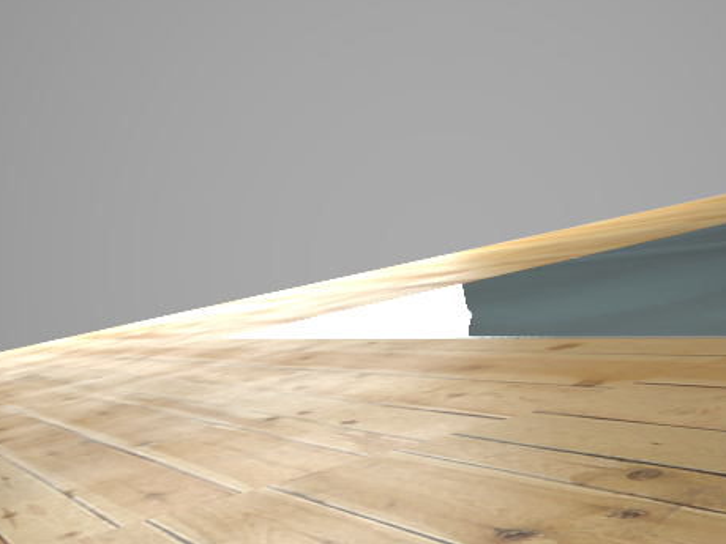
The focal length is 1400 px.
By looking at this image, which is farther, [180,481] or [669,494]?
[180,481]

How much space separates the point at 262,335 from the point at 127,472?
6.48 ft

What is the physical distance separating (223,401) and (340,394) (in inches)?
12.0

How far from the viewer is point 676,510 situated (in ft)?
3.00

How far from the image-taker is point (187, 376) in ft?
9.26

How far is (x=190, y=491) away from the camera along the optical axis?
4.62 feet

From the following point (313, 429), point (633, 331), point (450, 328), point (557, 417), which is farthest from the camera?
point (450, 328)

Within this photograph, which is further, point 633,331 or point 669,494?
point 633,331

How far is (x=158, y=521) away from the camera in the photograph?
128 centimetres

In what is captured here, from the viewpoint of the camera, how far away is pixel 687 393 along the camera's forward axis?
4.45ft

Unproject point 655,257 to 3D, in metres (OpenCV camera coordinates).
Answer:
(0.73, -0.04, 3.45)

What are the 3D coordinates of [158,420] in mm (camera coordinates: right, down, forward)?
(-303, 220, 2119)

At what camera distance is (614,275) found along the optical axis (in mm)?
3146

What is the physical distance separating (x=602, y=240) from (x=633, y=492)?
4085mm

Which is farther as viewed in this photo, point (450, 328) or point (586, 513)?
point (450, 328)

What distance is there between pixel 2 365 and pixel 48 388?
1723 millimetres

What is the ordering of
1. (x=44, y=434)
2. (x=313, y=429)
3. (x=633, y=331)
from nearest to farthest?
(x=313, y=429) → (x=633, y=331) → (x=44, y=434)

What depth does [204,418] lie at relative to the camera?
201 cm

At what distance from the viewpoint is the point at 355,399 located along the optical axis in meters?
1.86

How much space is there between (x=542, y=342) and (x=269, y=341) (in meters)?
1.35

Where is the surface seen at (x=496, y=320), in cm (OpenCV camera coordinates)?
(25, 9, 260)

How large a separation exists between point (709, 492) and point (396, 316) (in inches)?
92.4

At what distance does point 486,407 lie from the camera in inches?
60.9
